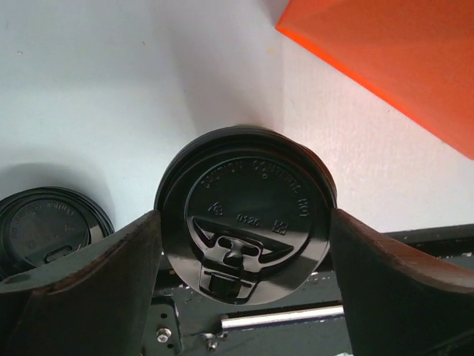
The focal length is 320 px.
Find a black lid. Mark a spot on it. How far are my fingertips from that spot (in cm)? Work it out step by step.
Where the fingertips would meet: pixel (245, 217), depth ≈ 14.9 cm
Black lid: pixel (246, 198), depth ≈ 13.8 cm
Ahead = object depth − fingertip depth = 13.8 − 14.9 = -1.1 cm
Right of the fingertips ≈ 0.0 cm
Down from the fingertips ≈ -0.9 cm
Straight-line distance = √(ahead² + right² + down²) = √((-1.1)² + 0.0² + (-0.9)²) = 1.4 cm
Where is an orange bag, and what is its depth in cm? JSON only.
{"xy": [458, 59], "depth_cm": 10.5}
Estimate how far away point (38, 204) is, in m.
0.24
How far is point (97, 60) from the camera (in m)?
0.22
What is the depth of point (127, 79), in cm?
22.8
